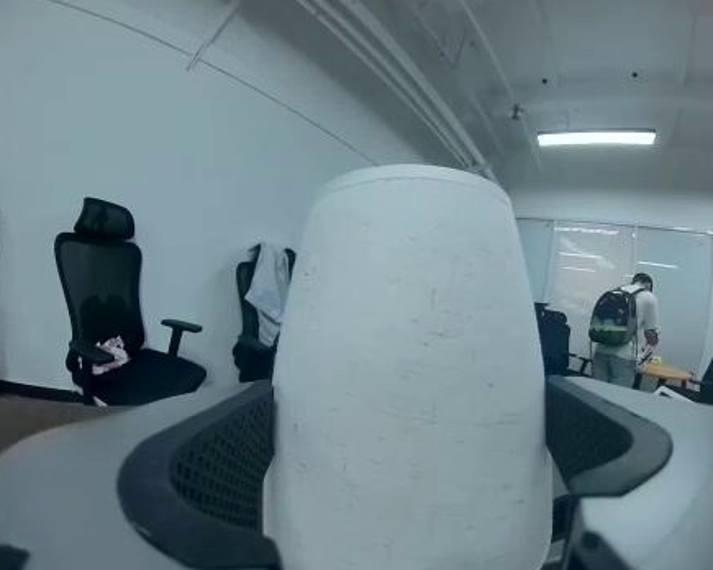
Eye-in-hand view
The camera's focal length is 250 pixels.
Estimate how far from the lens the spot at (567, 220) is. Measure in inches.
Roughly 99.8 inches
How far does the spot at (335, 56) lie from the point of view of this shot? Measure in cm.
Roughly 169.3 centimetres
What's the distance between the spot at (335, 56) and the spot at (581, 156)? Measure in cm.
Roughly 353.5 centimetres
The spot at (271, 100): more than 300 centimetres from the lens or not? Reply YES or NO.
NO
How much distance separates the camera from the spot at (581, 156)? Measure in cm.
Roughly 235.5 centimetres
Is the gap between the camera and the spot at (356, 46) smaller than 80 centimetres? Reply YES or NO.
NO
